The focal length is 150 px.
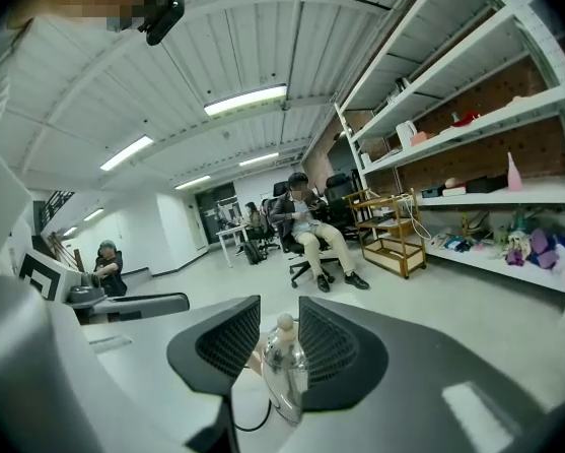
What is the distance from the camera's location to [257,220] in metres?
3.18

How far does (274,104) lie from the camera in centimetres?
234.5

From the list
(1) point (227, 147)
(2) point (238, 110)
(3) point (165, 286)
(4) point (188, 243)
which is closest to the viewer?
(2) point (238, 110)

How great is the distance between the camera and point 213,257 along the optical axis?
14.407 feet

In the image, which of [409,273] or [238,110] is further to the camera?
[238,110]

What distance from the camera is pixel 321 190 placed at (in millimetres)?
4678

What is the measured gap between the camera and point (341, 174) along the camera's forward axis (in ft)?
7.70

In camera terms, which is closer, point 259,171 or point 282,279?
point 282,279

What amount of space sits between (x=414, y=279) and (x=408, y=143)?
1111mm

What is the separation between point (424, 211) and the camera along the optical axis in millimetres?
1459

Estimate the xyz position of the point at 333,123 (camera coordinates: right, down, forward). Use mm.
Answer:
(1063, -2160, 2789)

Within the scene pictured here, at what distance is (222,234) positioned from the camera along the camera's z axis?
109.50 inches

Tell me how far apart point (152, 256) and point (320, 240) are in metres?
4.61

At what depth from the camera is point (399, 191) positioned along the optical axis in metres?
1.77

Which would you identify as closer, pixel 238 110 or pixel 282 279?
pixel 282 279

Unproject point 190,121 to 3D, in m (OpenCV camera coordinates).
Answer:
(-1.595, -1.812, 2.117)

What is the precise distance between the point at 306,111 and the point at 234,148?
80.45 inches

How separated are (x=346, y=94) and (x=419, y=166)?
1731mm

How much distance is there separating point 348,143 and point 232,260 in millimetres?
3197

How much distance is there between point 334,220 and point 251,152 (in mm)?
3406

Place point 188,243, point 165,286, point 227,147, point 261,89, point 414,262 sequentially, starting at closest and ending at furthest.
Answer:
point 414,262, point 261,89, point 165,286, point 227,147, point 188,243

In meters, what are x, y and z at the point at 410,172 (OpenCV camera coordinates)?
(1.566, -0.663, 1.510)

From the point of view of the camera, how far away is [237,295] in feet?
5.53
